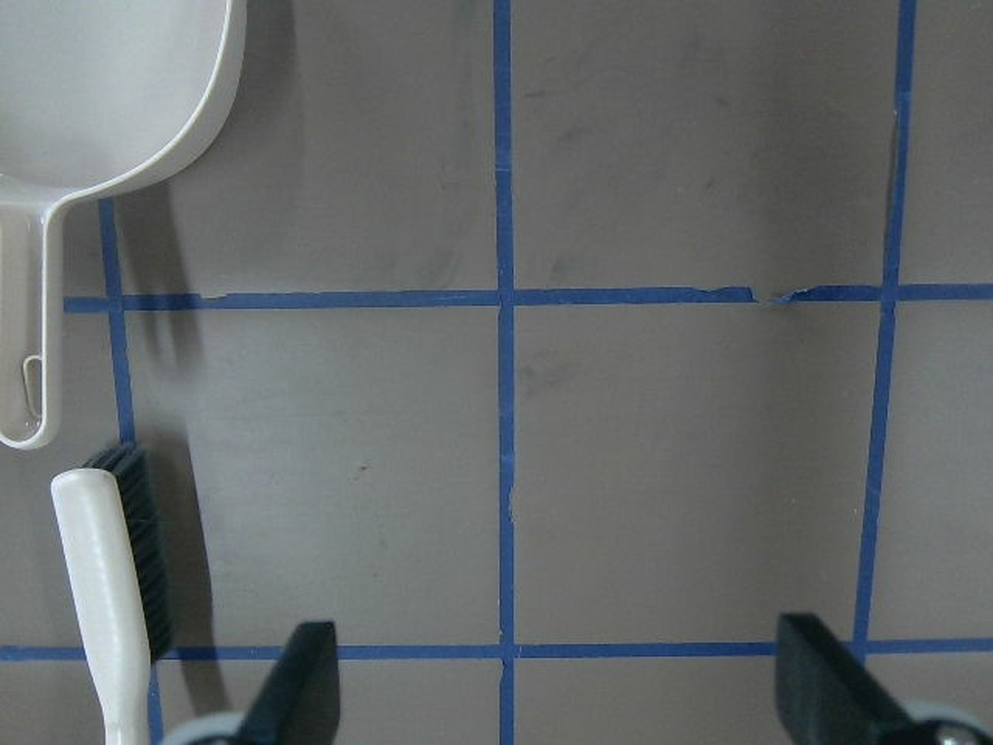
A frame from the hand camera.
1. Would you be wrong to say the dustpan is in neither the centre nor the left of the picture?
yes
2. Would the centre of the photo get closer to the dustpan if the dustpan were nudged slightly rightward?
yes
